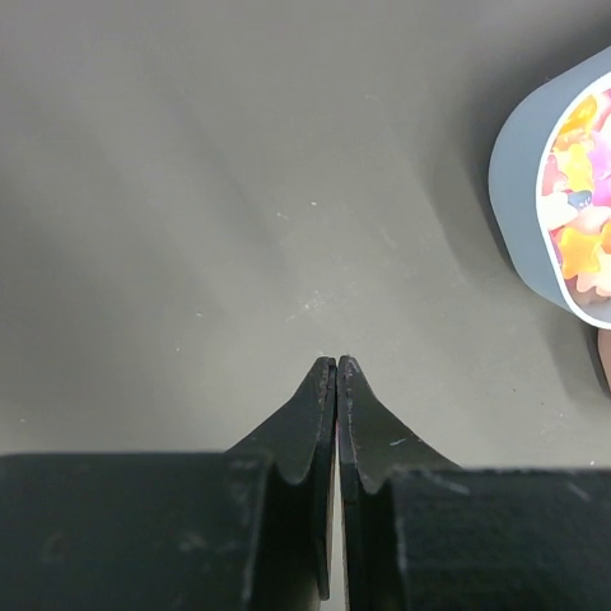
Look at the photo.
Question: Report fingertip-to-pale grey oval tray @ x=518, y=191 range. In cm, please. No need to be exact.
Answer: 10 centimeters

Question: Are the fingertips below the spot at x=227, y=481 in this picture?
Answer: no

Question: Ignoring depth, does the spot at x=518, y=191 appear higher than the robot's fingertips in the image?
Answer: yes

